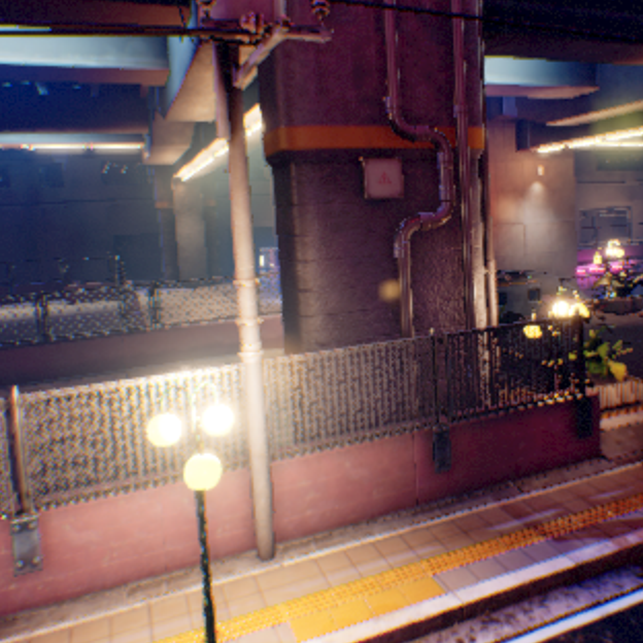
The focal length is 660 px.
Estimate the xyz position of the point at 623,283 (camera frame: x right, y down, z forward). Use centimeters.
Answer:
(1002, -127, 2040)

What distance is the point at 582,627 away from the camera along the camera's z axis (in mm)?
6282

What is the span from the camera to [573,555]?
711 centimetres

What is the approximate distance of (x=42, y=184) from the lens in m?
49.1

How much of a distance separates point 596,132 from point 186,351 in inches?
666

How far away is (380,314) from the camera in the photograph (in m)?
9.86

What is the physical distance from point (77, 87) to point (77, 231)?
22.3m

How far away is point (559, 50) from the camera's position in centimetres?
1574

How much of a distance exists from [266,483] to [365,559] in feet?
4.57

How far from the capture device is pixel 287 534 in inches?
327

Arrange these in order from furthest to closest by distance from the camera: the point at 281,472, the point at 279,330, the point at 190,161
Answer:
the point at 190,161 > the point at 279,330 > the point at 281,472

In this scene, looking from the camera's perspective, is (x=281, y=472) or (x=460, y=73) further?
(x=460, y=73)

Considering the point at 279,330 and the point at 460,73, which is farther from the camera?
the point at 279,330

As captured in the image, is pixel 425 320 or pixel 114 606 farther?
pixel 425 320

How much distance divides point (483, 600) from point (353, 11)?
7663 mm

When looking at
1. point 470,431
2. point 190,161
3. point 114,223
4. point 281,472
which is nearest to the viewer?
point 281,472

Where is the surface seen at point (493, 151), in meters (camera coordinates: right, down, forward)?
(7.95, -7.87, 28.78)

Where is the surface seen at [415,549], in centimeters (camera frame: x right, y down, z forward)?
(113, 256, 775)

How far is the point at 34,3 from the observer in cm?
1218

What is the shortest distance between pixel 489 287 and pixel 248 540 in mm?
5420

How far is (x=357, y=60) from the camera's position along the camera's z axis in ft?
30.1

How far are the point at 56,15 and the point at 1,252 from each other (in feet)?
126

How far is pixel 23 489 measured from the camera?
293 inches
